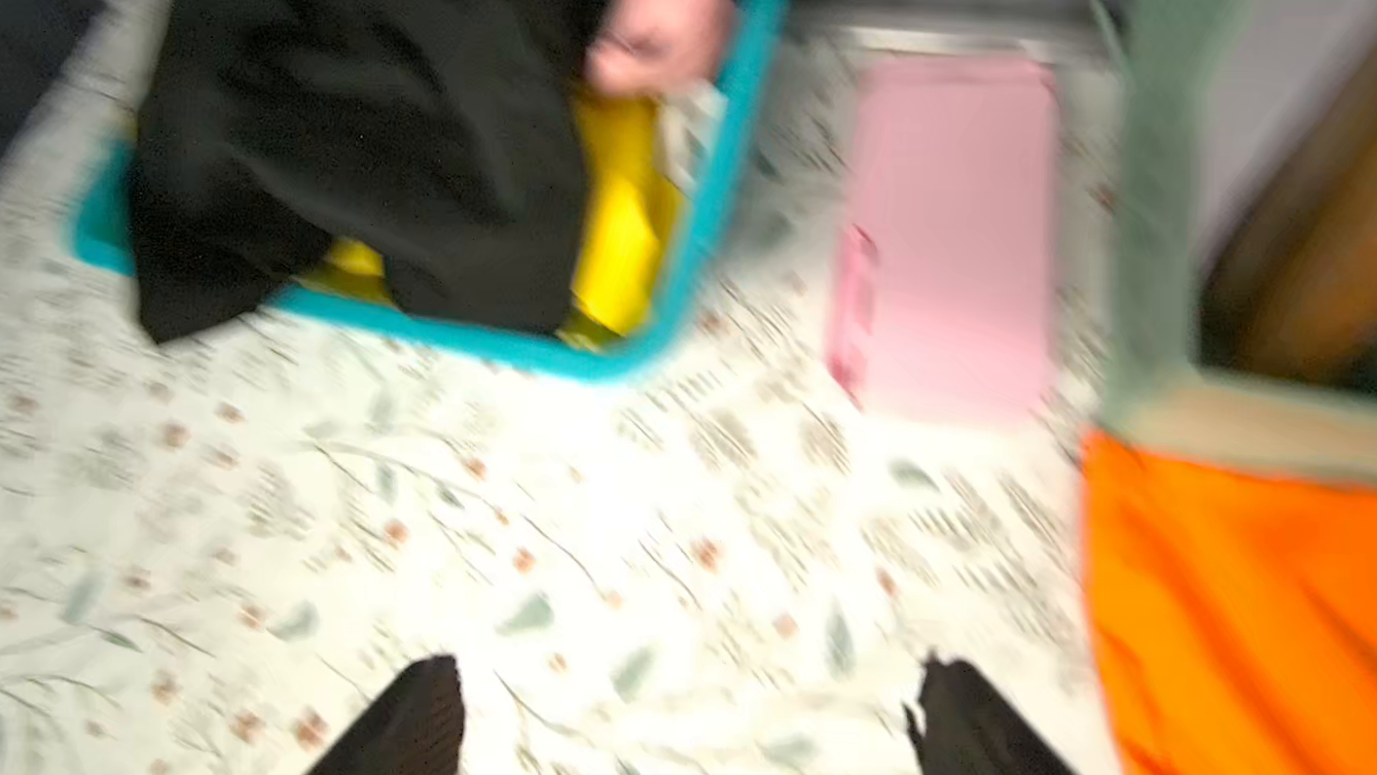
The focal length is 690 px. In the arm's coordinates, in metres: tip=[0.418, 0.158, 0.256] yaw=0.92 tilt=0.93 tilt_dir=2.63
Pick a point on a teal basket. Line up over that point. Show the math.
Teal basket: pixel (523, 350)
Spot straight below the gripper: (802, 673)
Gap right in the picture ≈ -0.101 m
Gap up in the picture ≈ 0.111 m
Picture right, in the arm's axes = (cos(yaw), sin(yaw)) = (cos(0.92), sin(0.92)) = (0.606, 0.796)
Picture up, in the arm's axes = (-sin(yaw), cos(yaw)) = (-0.796, 0.606)
Move = gap right * picture right + gap up * picture up = -0.101 * (0.606, 0.796) + 0.111 * (-0.796, 0.606) = (-0.150, -0.013) m
New position = tip + move = (0.418, 0.158) + (-0.150, -0.013) = (0.268, 0.145) m
Distance to move = sqrt((-0.150)^2 + (-0.013)^2) = 0.151 m
Lined up to begin with (within 0.02 m)? 0.151 >= 0.02, so no
